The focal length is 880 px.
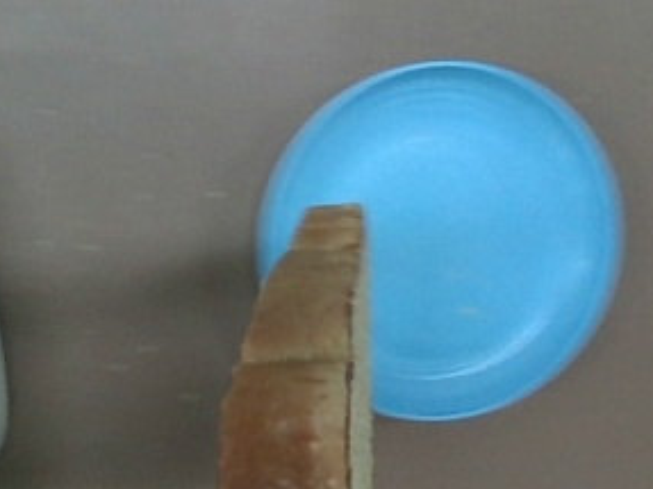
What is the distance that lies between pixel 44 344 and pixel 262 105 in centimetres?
17.7

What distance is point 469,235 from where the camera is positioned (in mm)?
500

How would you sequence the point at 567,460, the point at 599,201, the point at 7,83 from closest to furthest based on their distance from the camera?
the point at 7,83 < the point at 599,201 < the point at 567,460

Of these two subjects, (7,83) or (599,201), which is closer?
(7,83)

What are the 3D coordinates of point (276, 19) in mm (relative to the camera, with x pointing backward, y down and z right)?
(-474, -120, -27)

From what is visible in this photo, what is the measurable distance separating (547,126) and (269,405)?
389mm

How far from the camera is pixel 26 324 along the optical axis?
1.582 ft

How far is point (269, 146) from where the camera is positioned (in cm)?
48.5

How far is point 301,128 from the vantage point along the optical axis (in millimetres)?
485

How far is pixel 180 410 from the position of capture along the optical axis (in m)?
0.502

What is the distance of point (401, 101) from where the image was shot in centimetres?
47.7

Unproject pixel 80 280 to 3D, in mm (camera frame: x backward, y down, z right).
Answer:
(-482, 20, -133)

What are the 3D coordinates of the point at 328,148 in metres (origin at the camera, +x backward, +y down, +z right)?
(-0.476, -0.051, 0.001)

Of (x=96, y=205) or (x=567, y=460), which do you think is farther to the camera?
(x=567, y=460)

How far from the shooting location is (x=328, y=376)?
5.29 inches

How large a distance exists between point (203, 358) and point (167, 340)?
2.3cm

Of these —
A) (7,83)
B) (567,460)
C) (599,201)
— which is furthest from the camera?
(567,460)

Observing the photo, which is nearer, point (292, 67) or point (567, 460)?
point (292, 67)

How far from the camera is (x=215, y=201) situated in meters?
0.485

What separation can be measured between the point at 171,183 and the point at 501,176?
0.183 meters

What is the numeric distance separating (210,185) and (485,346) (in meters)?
0.182

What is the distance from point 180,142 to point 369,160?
0.337 ft

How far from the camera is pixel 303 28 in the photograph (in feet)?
1.565
